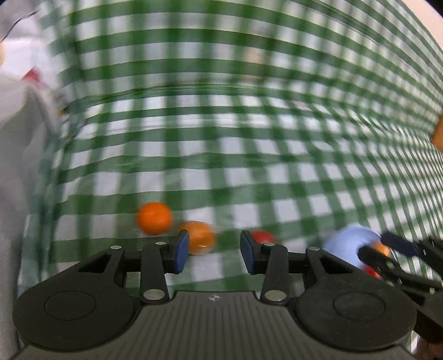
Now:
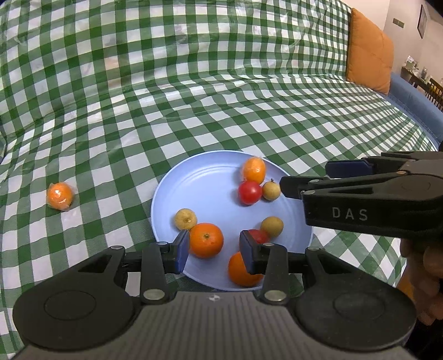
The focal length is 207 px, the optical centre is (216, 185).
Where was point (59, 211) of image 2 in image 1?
[190, 251]
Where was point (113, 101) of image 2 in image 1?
[245, 102]
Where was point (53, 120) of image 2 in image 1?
[162, 98]
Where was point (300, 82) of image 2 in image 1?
[405, 140]
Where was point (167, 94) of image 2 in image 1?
[306, 119]
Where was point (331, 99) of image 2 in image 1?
[422, 168]
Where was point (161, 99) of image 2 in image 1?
[302, 124]
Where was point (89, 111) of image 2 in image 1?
[216, 104]
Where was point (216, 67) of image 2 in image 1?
[347, 99]
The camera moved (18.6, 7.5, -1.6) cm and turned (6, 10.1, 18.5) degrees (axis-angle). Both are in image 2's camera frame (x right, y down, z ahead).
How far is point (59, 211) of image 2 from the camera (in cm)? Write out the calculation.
In image 1: (190, 251)
Lens distortion: too large to triangulate
Depth by eye ≈ 23.3 cm
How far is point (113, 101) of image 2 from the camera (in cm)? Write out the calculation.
In image 1: (245, 102)
Lens distortion: too large to triangulate
Depth by eye ≈ 41.1 cm
